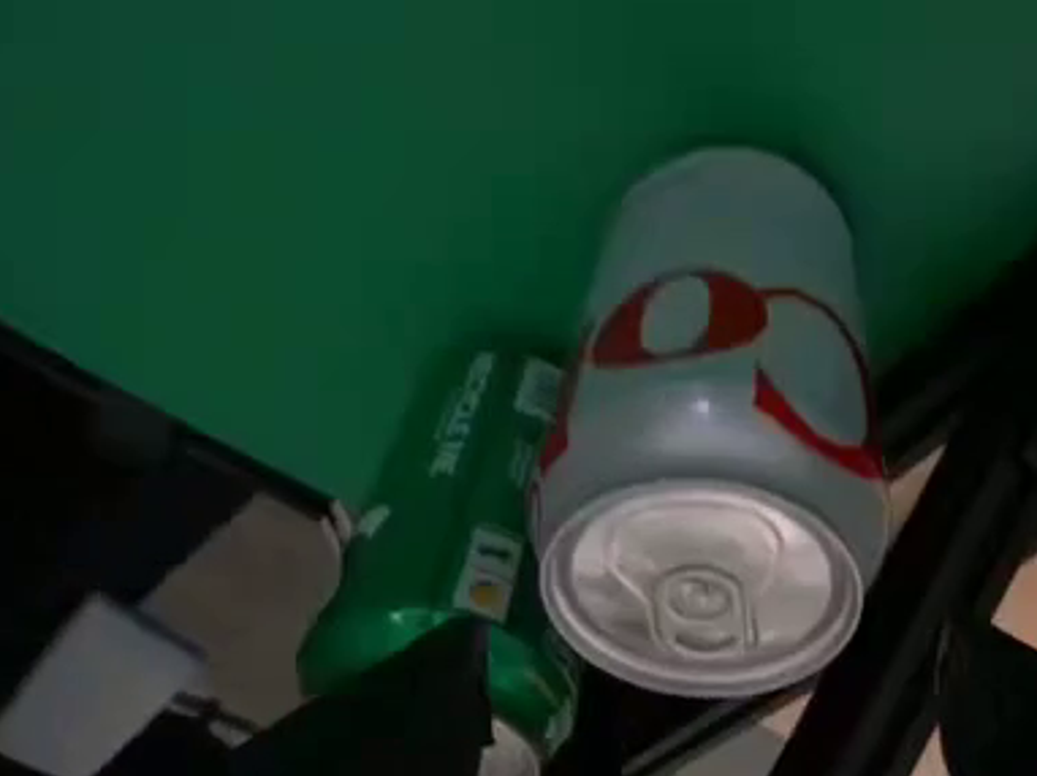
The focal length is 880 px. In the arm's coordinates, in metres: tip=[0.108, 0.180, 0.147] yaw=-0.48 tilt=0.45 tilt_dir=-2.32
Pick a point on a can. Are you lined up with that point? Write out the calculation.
Can: pixel (709, 492)
Spot straight below the gripper: (734, 362)
Gap right in the picture: about -0.002 m
Gap up in the picture: about -0.012 m
Picture right, in the arm's axes = (cos(yaw), sin(yaw)) = (cos(-0.48), sin(-0.48)) = (0.887, -0.462)
Picture up, in the arm's axes = (-sin(yaw), cos(yaw)) = (0.462, 0.887)
Move = gap right * picture right + gap up * picture up = -0.002 * (0.887, -0.462) + (-0.012) * (0.462, 0.887) = (-0.007, -0.010) m
New position = tip + move = (0.108, 0.180) + (-0.007, -0.010) = (0.101, 0.170) m
Length of the move = sqrt((-0.007)^2 + (-0.010)^2) = 0.012 m
Lined up (within 0.02 m)? 0.012 < 0.02, so yes
